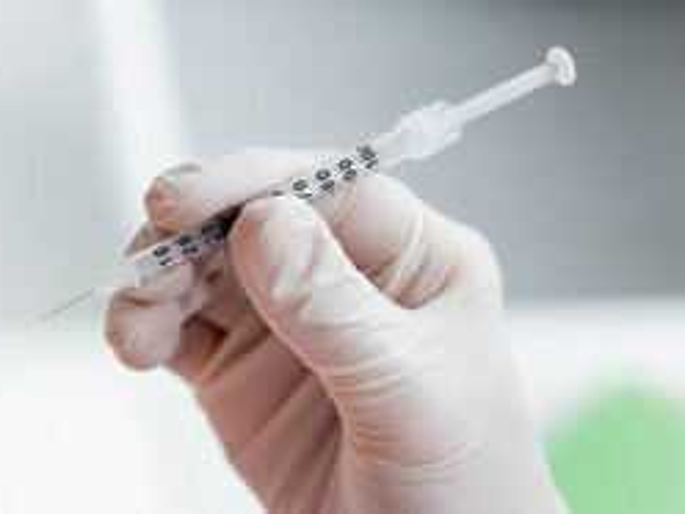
Estimate the actual length of the syringe barrel located at (227, 216).
6.6 centimetres
Check the length of the syringe located at (335, 175).
12.0 centimetres
